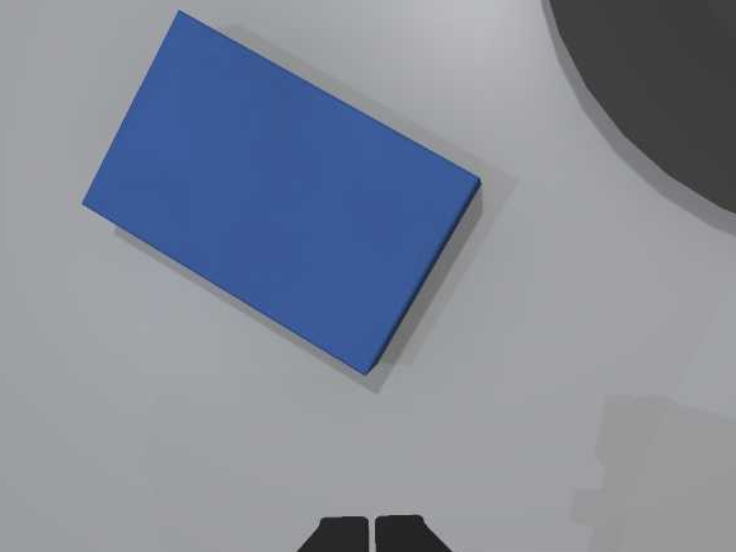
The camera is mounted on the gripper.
Question: Could you estimate how far the box seen at x=280, y=192 is from the camera?
[a] 112 cm
[b] 24 cm
[c] 52 cm
Answer: b

Question: Could you estimate how far the spot at x=346, y=356 is from the camera?
[a] 10 cm
[b] 7 cm
[c] 16 cm
[d] 24 cm
Answer: d

Question: Could you estimate how far the spot at x=342, y=314 is from the camera?
[a] 5 cm
[b] 11 cm
[c] 24 cm
Answer: c

Question: Could you estimate how far the spot at x=245, y=176 is from the camera?
[a] 11 cm
[b] 24 cm
Answer: b

Question: Could you estimate how far the spot at x=688, y=520 is from the camera?
[a] 25 cm
[b] 14 cm
[c] 7 cm
Answer: a

Question: Could you estimate how far the spot at x=97, y=36 is from the camera?
[a] 14 cm
[b] 28 cm
Answer: b

Question: In this picture, how far from the camera is the spot at x=336, y=124?
[a] 34 cm
[b] 24 cm
Answer: b

